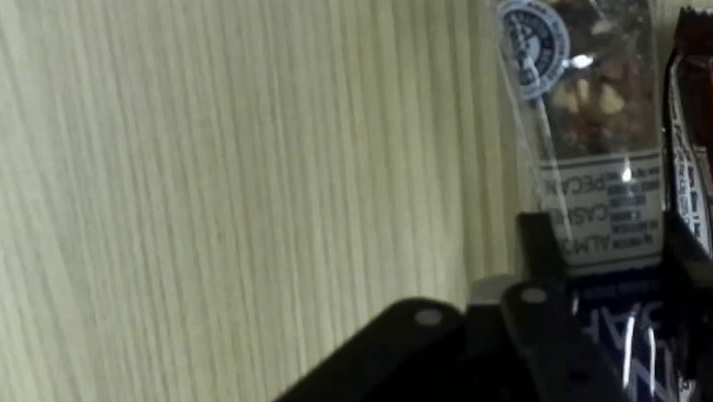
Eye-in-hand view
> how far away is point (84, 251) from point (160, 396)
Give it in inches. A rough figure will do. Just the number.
2
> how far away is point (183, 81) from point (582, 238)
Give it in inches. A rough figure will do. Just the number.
5
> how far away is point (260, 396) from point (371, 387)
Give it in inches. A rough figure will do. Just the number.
6
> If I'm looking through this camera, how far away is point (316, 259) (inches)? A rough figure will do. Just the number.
9
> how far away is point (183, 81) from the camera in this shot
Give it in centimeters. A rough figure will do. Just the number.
22
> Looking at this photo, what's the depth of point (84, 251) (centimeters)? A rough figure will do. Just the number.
23
